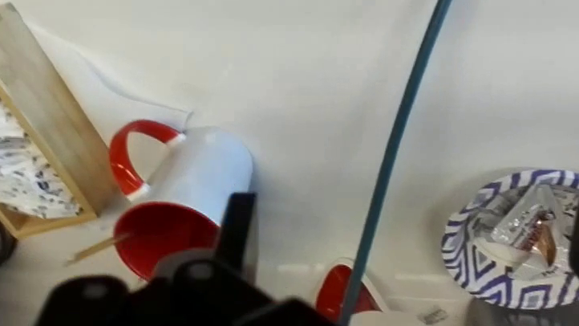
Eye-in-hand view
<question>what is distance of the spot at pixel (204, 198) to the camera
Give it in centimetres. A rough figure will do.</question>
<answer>42</answer>
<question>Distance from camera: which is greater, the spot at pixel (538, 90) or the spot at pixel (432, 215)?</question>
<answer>spot at pixel (432, 215)</answer>
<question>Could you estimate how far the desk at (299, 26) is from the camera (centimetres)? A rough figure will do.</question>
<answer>43</answer>
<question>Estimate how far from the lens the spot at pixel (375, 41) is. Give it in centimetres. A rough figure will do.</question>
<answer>43</answer>
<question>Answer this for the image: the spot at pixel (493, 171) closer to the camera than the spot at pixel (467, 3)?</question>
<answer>No.</answer>
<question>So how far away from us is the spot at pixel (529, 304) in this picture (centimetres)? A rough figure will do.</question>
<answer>52</answer>
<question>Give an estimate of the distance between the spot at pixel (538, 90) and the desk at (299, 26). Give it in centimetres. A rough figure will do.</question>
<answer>18</answer>
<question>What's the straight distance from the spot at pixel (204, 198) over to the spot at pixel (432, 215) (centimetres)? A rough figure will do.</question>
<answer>21</answer>
